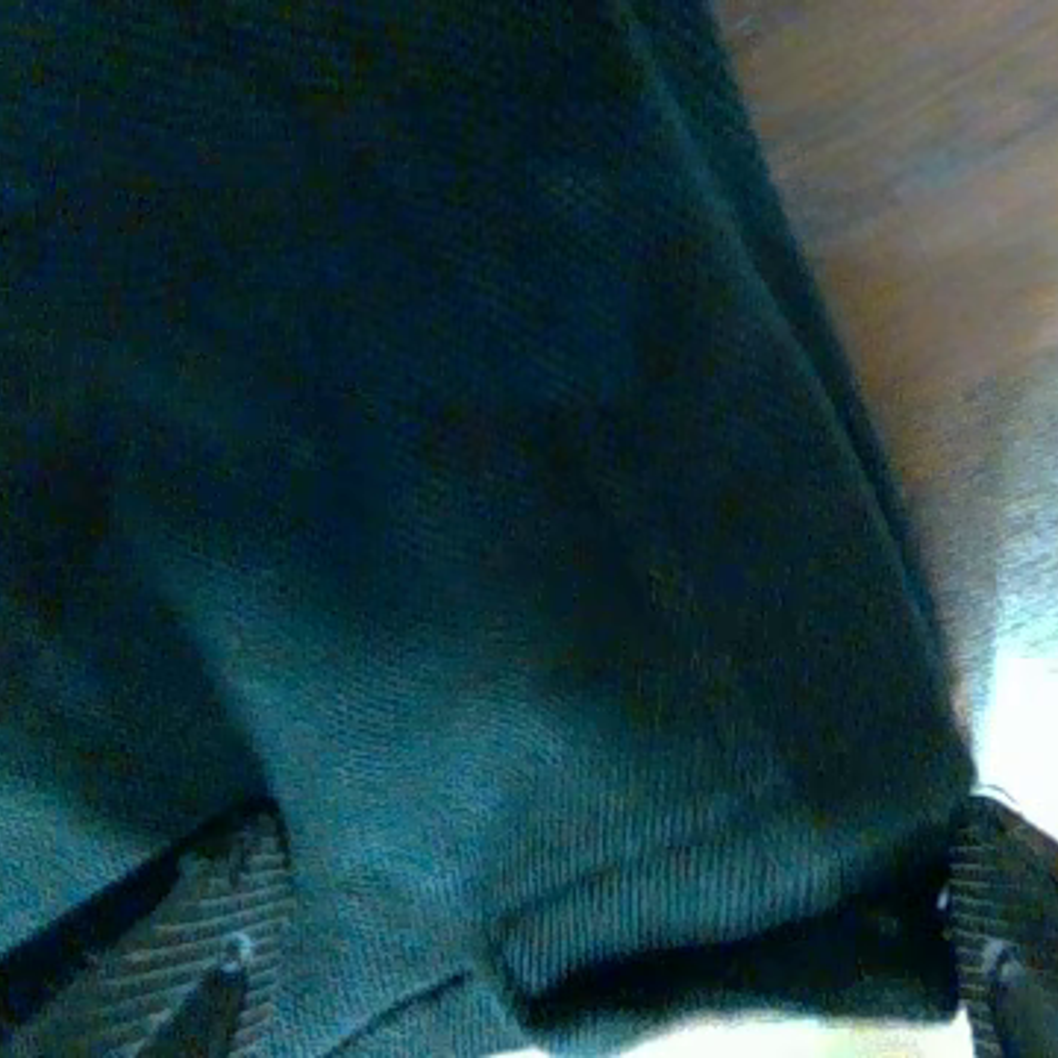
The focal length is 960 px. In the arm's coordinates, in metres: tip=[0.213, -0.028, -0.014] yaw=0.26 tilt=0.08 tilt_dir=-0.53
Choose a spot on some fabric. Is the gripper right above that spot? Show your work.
Fabric: at (283, 459)
Spot straight below the gripper: (609, 874)
Offset right in the picture ~ -0.027 m
Offset up in the picture ~ 0.044 m
Picture right, in the arm's axes = (cos(yaw), sin(yaw)) = (cos(0.26), sin(0.26)) = (0.966, 0.257)
Picture up, in the arm's axes = (-sin(yaw), cos(yaw)) = (-0.257, 0.966)
Move = offset right * picture right + offset up * picture up = -0.027 * (0.966, 0.257) + 0.044 * (-0.257, 0.966) = (-0.037, 0.036) m
Goal = tip + move = (0.213, -0.028) + (-0.037, 0.036) = (0.176, 0.008) m
Length of the move = sqrt((-0.037)**2 + 0.036**2) = 0.052 m
Lined up (within 0.02 m)? 0.052 >= 0.02, so no
